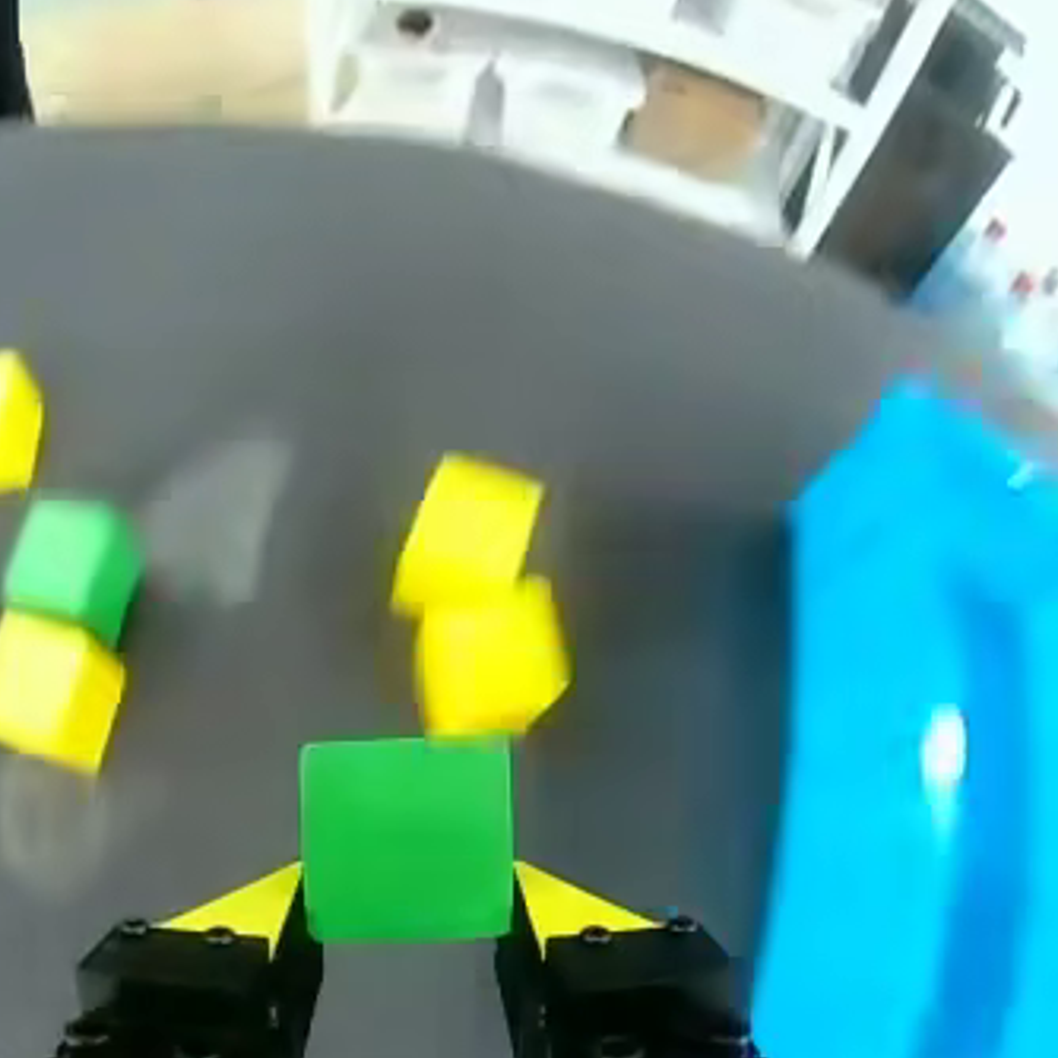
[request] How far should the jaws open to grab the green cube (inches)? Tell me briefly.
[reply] The width of the green cube is 1.4 inches.
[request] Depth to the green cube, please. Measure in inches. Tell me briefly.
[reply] The green cube is at a depth of 4.2 inches.
